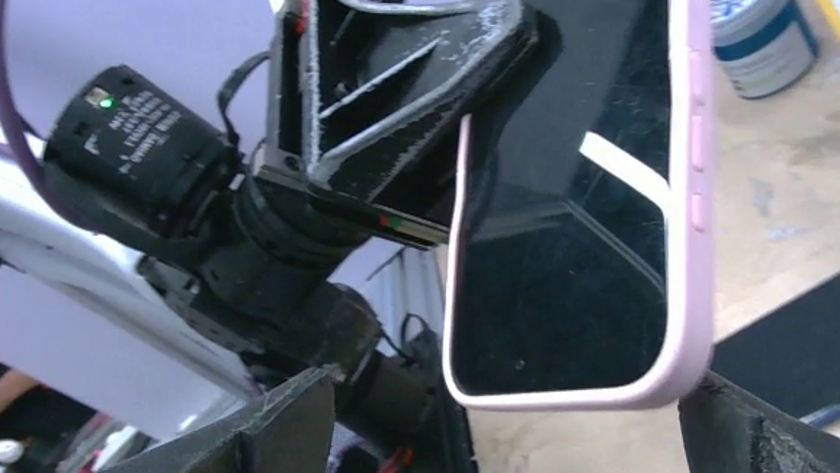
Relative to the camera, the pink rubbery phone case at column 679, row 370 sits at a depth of 4 inches.
